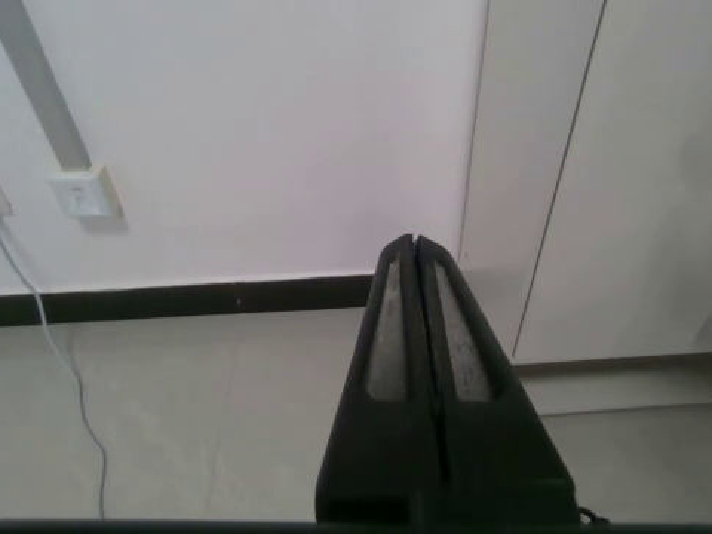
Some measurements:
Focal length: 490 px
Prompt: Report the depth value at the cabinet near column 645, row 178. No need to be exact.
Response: 15 in

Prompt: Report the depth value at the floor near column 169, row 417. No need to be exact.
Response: 25 in

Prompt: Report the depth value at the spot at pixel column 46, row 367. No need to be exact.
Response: 27 in

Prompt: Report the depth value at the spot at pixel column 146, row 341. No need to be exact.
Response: 28 in

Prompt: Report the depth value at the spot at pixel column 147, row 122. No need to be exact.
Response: 22 in

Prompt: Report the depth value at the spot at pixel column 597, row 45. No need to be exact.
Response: 12 in

